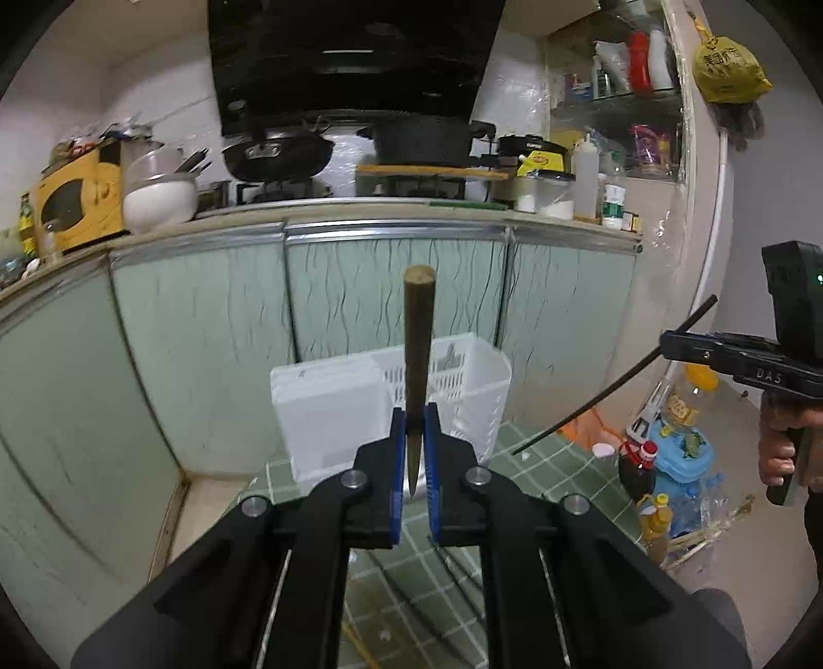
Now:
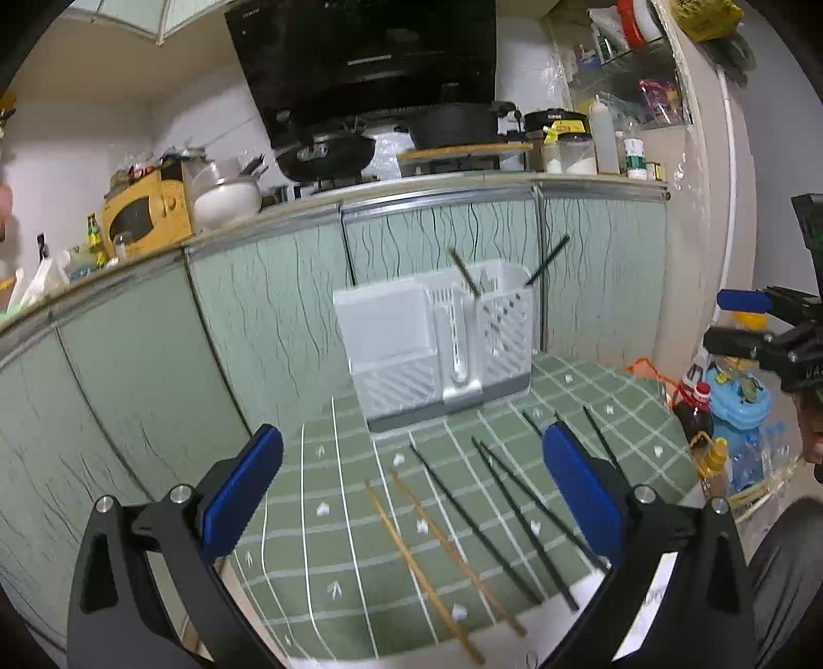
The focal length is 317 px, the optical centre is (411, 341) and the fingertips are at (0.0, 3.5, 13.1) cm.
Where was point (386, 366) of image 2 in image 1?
[335, 471]
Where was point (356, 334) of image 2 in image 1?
[298, 433]
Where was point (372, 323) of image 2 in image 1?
[318, 422]
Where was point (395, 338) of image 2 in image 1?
[344, 437]
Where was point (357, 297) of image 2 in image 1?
[302, 392]
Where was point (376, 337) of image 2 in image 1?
[322, 437]
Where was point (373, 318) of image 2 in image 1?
[320, 416]
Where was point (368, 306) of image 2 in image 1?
[315, 403]
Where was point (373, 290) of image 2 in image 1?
[320, 378]
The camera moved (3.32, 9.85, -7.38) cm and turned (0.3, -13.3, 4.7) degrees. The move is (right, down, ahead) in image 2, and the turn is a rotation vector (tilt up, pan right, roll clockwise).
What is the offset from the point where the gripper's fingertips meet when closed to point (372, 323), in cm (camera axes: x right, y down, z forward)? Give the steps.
Same point in image 1: (318, 422)
Lens distortion: small
With the camera's turn undone = (318, 422) rotated by (-0.3, 13.3, -4.7) degrees = (401, 425)
Parallax in y = 425 - 323 = 102 px
Pixels from centre = 425 - 341 = 84 px
Depth = (focal length * move down - pixels from centre * move ahead) / parallax = (317 * 9.85 - 84 * (-7.38)) / 102 = (3122.45 - (-619.92)) / 102 = 3742.37 / 102 = 36.7 cm
Right of the camera = (x - centre x) * depth / focal length = (372 - 411) * 36.7 / 317 = -4.5 cm
Down from the camera = (y - centre y) * depth / focal length = (323 - 341) * 36.7 / 317 = -2.1 cm
From the fingertips = (right, down, depth) - fingertips = (-4.5, -2.1, 36.7) - (0.0, 3.5, 13.1) = (-4.5, -5.6, 23.6) cm
Between the fingers? no
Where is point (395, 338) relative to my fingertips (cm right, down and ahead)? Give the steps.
Same point in image 1: (344, 437)
Lens distortion: small
With the camera's turn undone = (344, 437) rotated by (-0.3, 13.3, -4.7) degrees = (426, 439)
Parallax in y = 439 - 338 = 101 px
Pixels from centre = 439 - 341 = 98 px
Depth = (focal length * move down - pixels from centre * move ahead) / parallax = (317 * 9.85 - 98 * (-7.38)) / 101 = (3122.45 - (-723.24)) / 101 = 3845.69 / 101 = 38.1 cm
Right of the camera = (x - centre x) * depth / focal length = (395 - 411) * 38.1 / 317 = -1.9 cm
Down from the camera = (y - centre y) * depth / focal length = (338 - 341) * 38.1 / 317 = -0.4 cm
From the fingertips = (right, down, depth) - fingertips = (-1.9, -0.4, 38.1) - (0.0, 3.5, 13.1) = (-1.9, -3.9, 25.0) cm
Between the fingers? no
